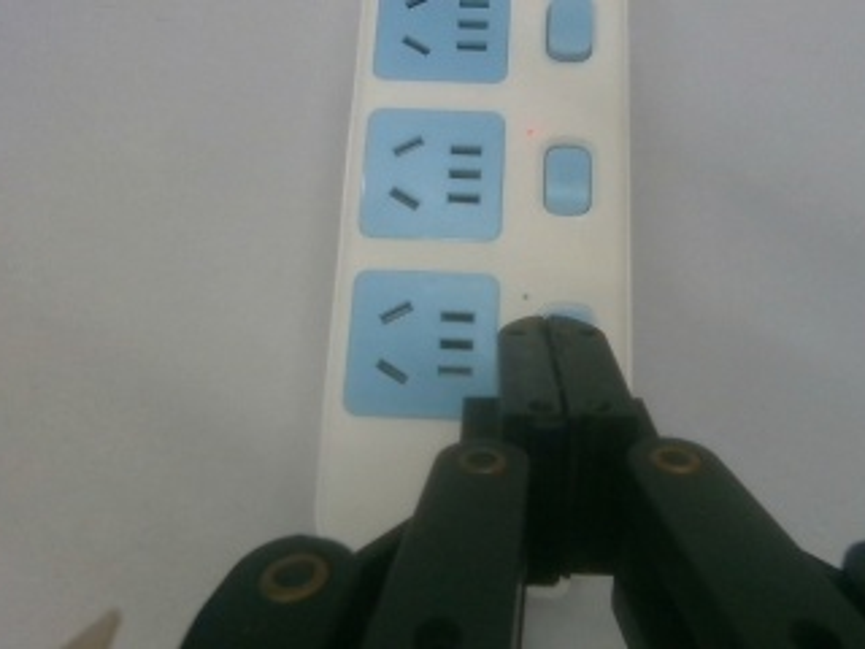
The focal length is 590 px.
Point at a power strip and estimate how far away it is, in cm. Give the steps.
Position in the image: (485, 220)
Endpoints: (339, 273), (628, 273)
Size in pixels = 628 − 339 = 289 px
Actual size ≈ 6.8 cm
Depth = focal length × actual size / size in pixels = 590 × 6.8 / 289 = 13.9 cm
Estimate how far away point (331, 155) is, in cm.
17.5
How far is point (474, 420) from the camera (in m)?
0.086
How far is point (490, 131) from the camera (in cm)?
14.6
